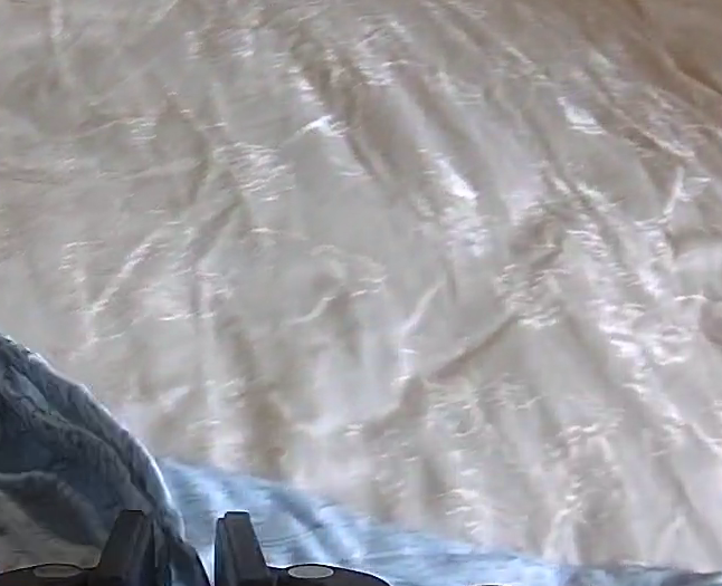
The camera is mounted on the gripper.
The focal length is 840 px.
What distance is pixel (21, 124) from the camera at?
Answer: I'd estimate 0.482 m.
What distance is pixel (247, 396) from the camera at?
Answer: I'd estimate 0.401 m.
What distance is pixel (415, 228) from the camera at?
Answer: I'd estimate 0.537 m.
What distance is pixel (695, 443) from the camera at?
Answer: I'd estimate 0.490 m.
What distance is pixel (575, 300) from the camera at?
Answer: I'd estimate 0.545 m.
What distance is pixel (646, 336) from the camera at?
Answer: I'd estimate 0.552 m.
